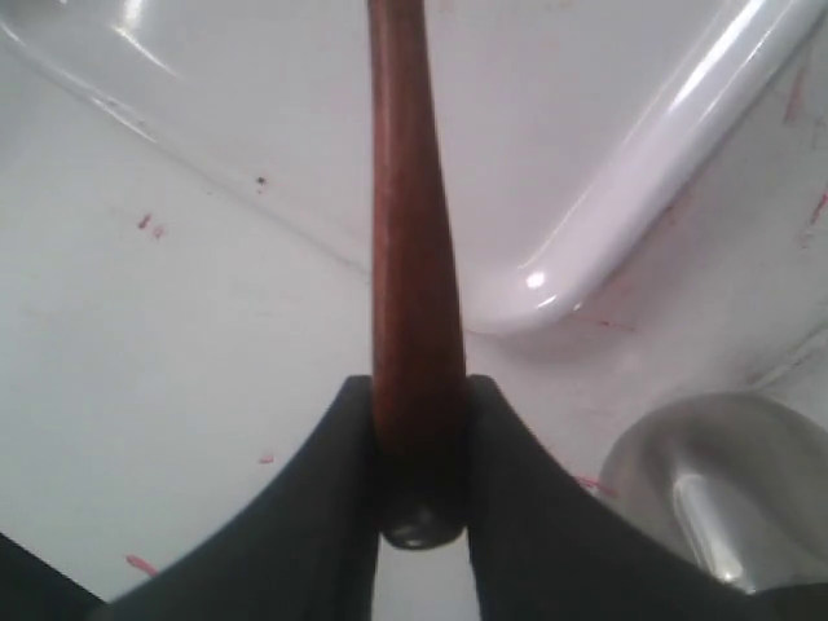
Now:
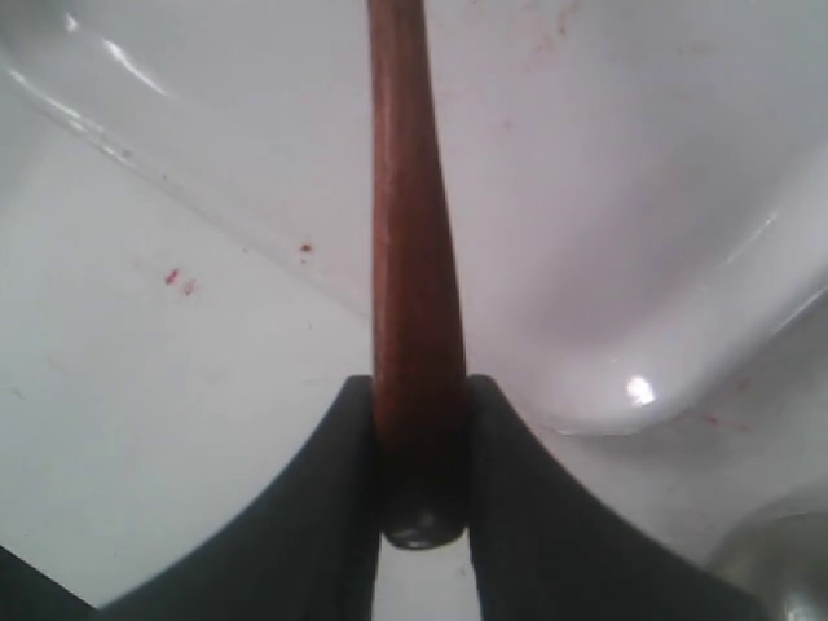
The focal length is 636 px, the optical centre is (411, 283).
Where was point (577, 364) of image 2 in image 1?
[489, 273]
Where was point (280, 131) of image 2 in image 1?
[239, 81]
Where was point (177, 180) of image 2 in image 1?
[154, 127]
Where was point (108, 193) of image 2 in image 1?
[93, 141]
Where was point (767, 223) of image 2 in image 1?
[622, 140]
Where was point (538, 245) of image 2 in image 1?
[451, 170]
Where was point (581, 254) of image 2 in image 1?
[485, 176]
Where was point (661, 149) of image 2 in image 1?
[539, 85]
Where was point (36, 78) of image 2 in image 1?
[37, 44]
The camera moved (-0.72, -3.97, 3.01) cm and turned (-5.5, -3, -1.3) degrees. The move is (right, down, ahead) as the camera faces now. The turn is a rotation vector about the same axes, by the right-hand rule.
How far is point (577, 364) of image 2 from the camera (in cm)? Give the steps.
Match in image 1: (489, 273)
Lens distortion: small
Corrected for the turn = (489, 273) rotated by (5.5, 3, 1.3) degrees = (525, 214)
Disparity in y = 214 - 364 = -150 px
Pixels from centre = 214 - 283 = -69 px
Depth = (focal length * move down - pixels from centre * move ahead) / disparity = (636 * (-3.97) - (-69) * 3.01) / (-150) = (-2524.92 - (-207.69)) / (-150) = -2317.23 / (-150) = 15.4 cm
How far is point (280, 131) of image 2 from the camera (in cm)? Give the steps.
Match in image 1: (239, 81)
Lens distortion: small
Corrected for the turn = (239, 81) rotated by (5.5, 3, 1.3) degrees = (274, 11)
Disparity in y = 11 - 131 = -120 px
Pixels from centre = 11 - 283 = -272 px
Depth = (focal length * move down - pixels from centre * move ahead) / disparity = (636 * (-3.97) - (-272) * 3.01) / (-120) = (-2524.92 - (-818.72)) / (-120) = -1706.2 / (-120) = 14.2 cm
